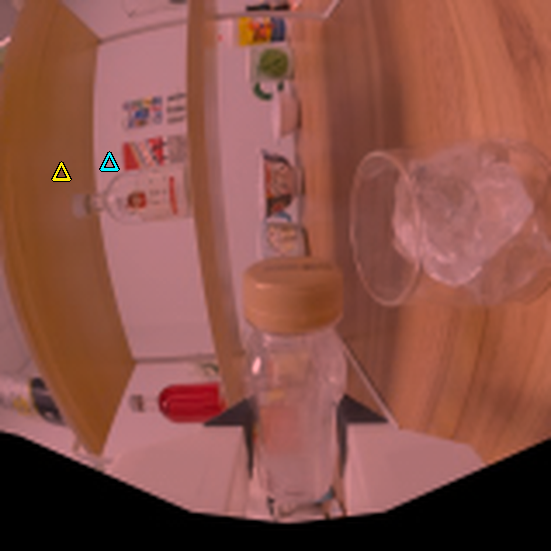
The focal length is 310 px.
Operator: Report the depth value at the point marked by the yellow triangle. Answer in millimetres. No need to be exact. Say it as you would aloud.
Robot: two hundred forty millimetres
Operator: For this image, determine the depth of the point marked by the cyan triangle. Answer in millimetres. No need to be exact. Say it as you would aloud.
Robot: one thousand seven hundred fifty millimetres
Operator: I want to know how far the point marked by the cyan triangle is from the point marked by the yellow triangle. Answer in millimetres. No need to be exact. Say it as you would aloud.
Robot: one thousand eight hundred ninety-four millimetres
